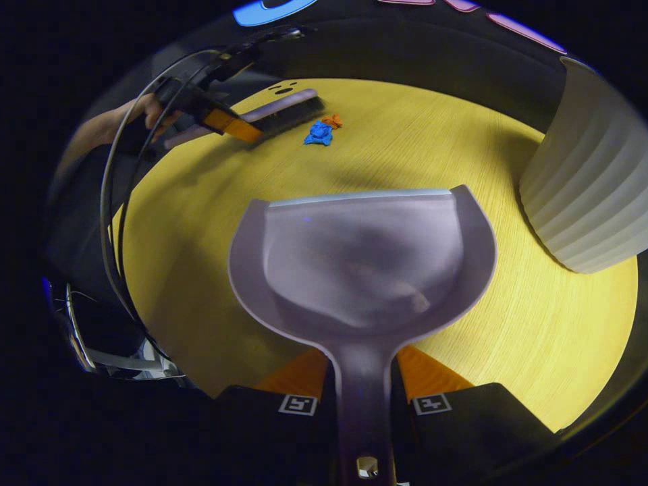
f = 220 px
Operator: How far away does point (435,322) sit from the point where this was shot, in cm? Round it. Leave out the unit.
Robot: 11
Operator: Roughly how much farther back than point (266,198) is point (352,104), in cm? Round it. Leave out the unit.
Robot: 8
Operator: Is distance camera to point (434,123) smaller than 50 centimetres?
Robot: Yes
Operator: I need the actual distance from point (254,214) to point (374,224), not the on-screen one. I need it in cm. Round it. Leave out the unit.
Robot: 11
